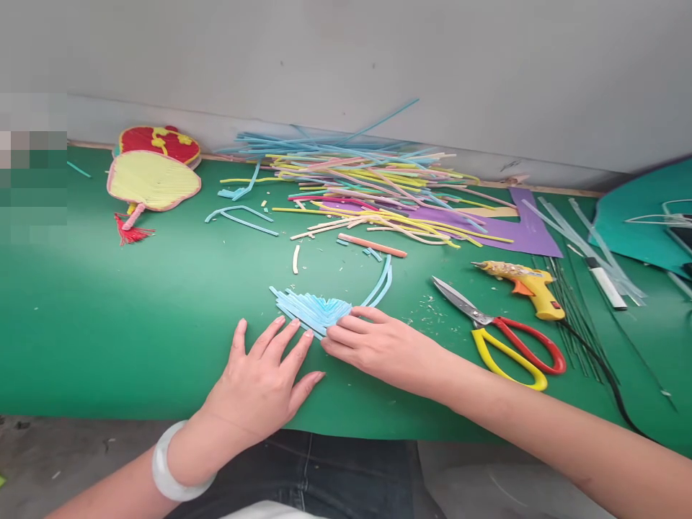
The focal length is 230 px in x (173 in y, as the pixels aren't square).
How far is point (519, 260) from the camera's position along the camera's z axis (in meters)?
0.478

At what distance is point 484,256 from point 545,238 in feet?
0.516

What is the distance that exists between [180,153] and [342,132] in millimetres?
326

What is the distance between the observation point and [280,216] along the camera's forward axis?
40.1 centimetres

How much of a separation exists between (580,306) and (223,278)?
0.567m

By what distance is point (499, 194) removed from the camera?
592mm

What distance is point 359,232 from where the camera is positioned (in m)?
0.422

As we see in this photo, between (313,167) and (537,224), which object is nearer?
(313,167)

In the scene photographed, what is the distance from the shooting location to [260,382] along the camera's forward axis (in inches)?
8.43

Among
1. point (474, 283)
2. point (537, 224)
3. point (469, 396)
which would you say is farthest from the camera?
point (537, 224)

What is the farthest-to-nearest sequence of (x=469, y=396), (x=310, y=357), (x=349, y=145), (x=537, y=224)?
(x=537, y=224) > (x=349, y=145) > (x=310, y=357) > (x=469, y=396)

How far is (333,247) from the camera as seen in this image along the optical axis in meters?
0.389

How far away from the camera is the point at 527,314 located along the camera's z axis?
0.411 m

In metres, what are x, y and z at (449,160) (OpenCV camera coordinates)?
(0.224, -0.297, 0.580)

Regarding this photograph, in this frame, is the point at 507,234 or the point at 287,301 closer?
the point at 287,301

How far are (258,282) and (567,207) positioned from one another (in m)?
0.696

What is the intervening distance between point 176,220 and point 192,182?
0.363ft

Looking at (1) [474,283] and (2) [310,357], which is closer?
(2) [310,357]

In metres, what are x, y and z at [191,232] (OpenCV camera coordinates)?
(-0.263, -0.061, 0.341)

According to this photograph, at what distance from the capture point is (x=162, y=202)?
1.140 ft

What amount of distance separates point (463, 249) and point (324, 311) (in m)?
0.301

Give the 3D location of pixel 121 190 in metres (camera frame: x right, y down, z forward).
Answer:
(-0.378, -0.155, 0.315)

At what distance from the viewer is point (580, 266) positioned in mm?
508
